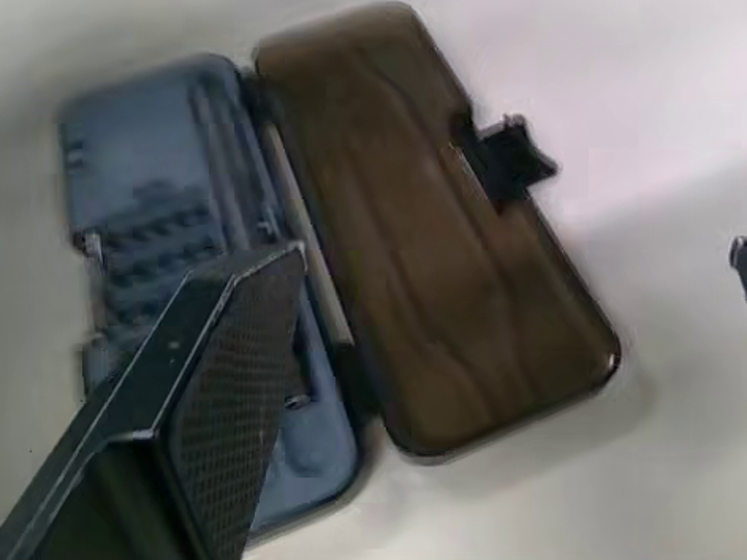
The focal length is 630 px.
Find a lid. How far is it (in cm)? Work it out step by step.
Pixel: (421, 225)
Edges: (325, 259), (556, 171)
Span in pixels = sqrt((556 - 325)^2 + (259 - 171)^2) = 247 px
Actual span: about 9.5 cm
Distance = focal length * actual span / span in pixels = 630 * 9.5 / 247 = 24.2 cm
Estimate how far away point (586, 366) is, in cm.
20.0
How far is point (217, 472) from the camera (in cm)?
6.8
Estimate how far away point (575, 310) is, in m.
0.21
